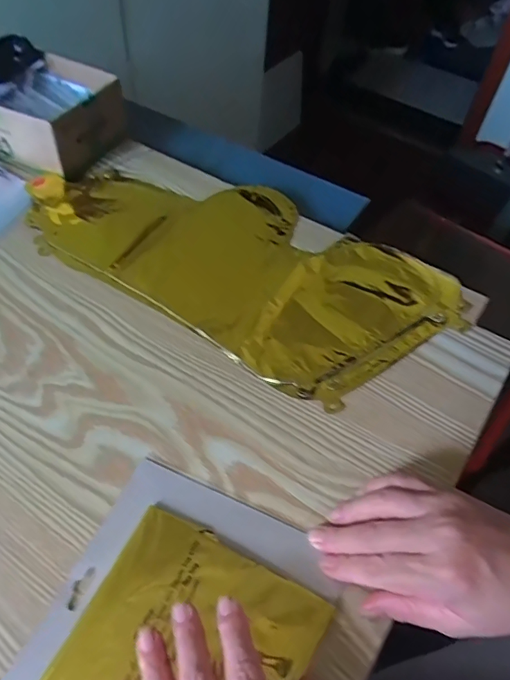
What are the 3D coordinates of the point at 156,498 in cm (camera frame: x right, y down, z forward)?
(-7.1, 11.5, 34.5)

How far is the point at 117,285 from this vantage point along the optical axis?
1.566 feet

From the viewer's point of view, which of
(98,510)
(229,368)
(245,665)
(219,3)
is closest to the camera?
(245,665)

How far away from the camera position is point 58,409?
1.271ft

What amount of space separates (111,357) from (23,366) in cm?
7.4

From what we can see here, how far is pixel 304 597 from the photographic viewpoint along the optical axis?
0.31 meters

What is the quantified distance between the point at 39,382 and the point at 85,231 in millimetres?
187

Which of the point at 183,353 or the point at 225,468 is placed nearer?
the point at 225,468

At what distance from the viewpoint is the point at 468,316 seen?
476 mm

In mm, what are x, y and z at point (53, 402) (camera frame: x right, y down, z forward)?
(-164, 52, 391)

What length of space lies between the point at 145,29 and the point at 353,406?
111.7 cm

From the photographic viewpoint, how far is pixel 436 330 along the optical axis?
1.514 feet

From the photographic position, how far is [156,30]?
3.823 feet

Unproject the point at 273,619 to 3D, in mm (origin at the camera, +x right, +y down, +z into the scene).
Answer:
(11, 174, 297)

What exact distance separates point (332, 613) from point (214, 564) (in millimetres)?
81

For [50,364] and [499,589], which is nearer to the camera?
[499,589]

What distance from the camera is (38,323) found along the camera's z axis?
0.44 m

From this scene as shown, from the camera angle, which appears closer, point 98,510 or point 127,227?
point 98,510

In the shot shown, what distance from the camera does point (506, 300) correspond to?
989mm

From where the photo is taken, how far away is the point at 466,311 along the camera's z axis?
0.48 metres

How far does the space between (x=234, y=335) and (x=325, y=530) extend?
184mm

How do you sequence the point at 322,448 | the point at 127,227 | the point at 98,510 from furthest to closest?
the point at 127,227
the point at 322,448
the point at 98,510

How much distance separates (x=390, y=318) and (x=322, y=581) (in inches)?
9.61
